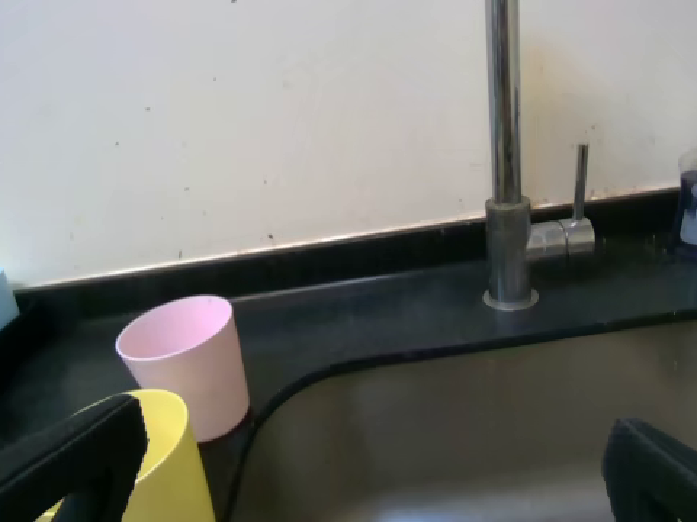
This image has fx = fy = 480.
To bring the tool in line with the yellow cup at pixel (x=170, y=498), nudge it left.
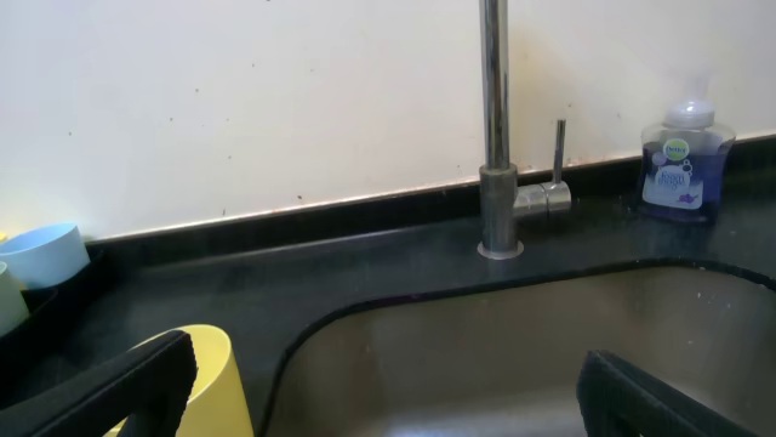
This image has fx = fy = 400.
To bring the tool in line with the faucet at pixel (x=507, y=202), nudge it right.
